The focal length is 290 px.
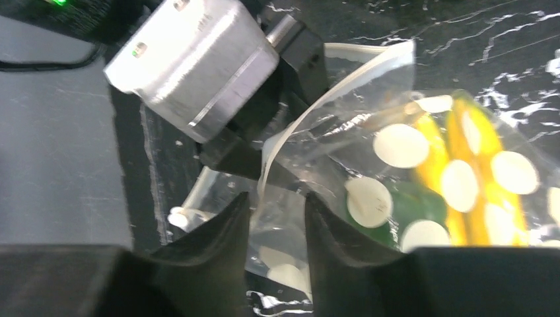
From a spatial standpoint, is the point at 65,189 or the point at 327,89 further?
the point at 65,189

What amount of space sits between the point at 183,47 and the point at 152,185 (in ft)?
1.043

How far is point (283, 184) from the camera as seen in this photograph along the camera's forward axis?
0.193 meters

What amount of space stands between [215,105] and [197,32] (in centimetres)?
2.1

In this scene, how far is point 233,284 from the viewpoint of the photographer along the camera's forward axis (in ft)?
0.287

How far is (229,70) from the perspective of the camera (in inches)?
3.43

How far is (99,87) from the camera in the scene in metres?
0.387

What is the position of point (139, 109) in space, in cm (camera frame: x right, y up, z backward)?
(-18.2, 6.7, -36.6)

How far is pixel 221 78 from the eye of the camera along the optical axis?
87mm

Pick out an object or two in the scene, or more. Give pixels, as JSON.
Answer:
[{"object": "banana", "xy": [485, 135]}]

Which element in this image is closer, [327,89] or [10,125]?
[327,89]

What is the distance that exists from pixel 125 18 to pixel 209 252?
130mm

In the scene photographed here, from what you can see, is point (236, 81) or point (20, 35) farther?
point (20, 35)

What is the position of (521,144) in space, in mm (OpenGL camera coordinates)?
(202, 14, -237)

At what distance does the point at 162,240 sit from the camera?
1.175ft

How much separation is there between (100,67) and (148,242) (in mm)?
246

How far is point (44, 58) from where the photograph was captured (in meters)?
0.422

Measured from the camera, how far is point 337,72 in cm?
26.6
